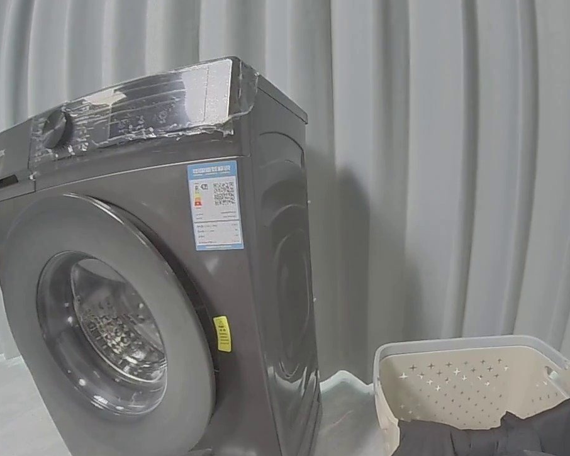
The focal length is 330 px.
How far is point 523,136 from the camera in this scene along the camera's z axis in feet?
2.452

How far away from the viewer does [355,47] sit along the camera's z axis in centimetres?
85.7

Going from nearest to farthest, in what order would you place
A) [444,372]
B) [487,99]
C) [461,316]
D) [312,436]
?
1. [444,372]
2. [312,436]
3. [487,99]
4. [461,316]

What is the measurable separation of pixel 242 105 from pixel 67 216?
294 millimetres

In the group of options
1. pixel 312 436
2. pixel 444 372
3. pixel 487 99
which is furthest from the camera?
pixel 487 99

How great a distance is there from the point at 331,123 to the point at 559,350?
3.556 ft

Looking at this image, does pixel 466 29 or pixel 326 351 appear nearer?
pixel 466 29

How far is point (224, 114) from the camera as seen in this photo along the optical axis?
39.4cm

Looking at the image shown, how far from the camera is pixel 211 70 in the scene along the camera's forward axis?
402 mm

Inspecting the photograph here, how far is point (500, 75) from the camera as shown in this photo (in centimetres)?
77.2

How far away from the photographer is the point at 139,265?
42.9 centimetres

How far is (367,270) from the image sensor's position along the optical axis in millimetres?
907

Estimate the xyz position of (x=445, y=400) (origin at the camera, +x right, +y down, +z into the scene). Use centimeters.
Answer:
(34.7, 38.0, 59.9)

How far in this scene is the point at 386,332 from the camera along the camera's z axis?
0.961 m

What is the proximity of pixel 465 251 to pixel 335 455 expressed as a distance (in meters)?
0.684

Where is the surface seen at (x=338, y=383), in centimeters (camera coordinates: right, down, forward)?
(16.9, 53.1, 103.1)

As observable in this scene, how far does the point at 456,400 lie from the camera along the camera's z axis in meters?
0.594

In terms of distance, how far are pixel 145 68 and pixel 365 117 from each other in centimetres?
72.1

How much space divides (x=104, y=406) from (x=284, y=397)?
0.355 meters

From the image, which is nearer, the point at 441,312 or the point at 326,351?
the point at 441,312

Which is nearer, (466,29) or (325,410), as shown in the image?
(466,29)

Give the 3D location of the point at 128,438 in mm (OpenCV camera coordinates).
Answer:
(-307, 365, 511)

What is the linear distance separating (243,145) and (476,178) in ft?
2.478
